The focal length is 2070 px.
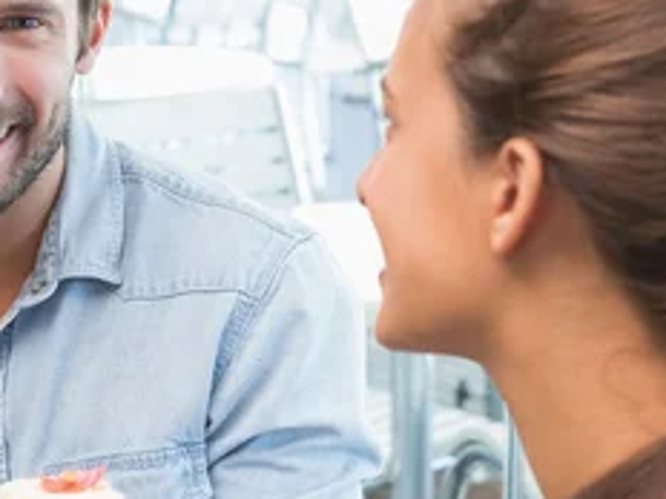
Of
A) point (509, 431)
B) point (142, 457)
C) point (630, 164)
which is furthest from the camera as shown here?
point (509, 431)

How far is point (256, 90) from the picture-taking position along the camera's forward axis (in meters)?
3.41

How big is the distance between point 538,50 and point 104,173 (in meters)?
0.78

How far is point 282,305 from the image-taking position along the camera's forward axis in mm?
1762

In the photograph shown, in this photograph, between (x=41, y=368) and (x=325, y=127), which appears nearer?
(x=41, y=368)

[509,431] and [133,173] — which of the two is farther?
[509,431]

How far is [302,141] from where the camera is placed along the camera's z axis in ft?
11.5

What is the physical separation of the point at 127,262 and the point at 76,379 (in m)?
0.11

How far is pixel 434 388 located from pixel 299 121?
1.67 feet

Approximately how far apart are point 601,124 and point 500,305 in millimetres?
145

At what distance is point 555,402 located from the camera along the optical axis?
3.94 ft

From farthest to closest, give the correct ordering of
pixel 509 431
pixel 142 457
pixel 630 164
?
pixel 509 431, pixel 142 457, pixel 630 164

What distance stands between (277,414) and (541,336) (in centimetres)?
57

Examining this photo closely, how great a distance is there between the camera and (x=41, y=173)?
1.77 meters

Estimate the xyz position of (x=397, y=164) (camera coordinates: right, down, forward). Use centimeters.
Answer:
(4, -5, 123)

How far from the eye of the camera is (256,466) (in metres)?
1.73

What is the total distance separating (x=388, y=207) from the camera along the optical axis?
124 centimetres

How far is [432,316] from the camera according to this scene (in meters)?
1.23

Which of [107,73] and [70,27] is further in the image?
[107,73]

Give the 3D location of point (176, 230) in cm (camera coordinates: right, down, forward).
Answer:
(-14, -2, 181)

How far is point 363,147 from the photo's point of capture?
11.3 ft

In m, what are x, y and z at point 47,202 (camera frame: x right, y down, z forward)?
(-0.25, -0.04, 1.81)

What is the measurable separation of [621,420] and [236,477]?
2.00 ft
